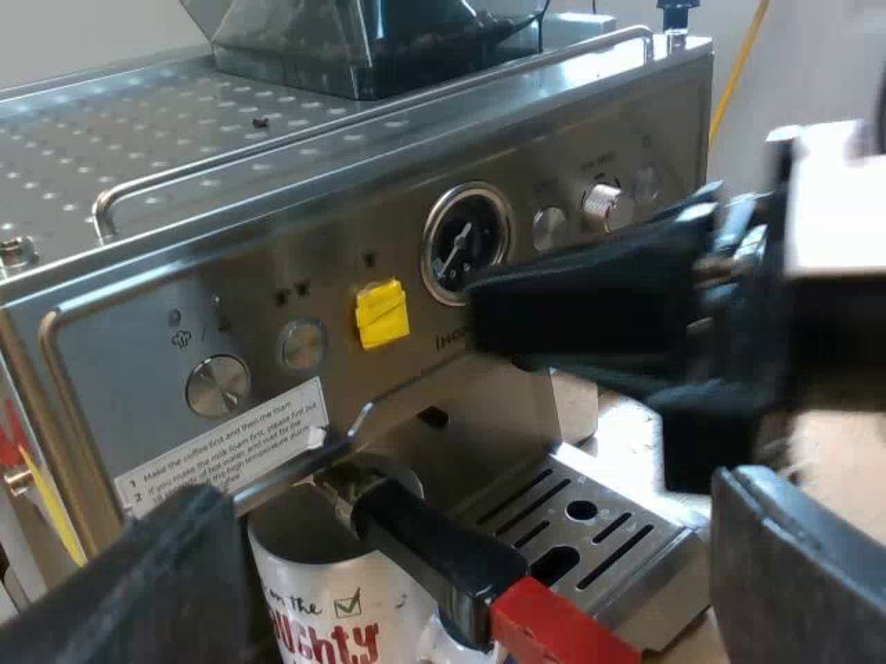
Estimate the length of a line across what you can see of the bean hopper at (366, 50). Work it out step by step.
True span ≈ 15.8 cm
Endpoints: (213, 50), (541, 50)
Span in pixels = 541 - 213 = 328 px
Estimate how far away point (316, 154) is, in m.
0.271
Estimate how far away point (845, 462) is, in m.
0.611
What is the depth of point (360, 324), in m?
0.275
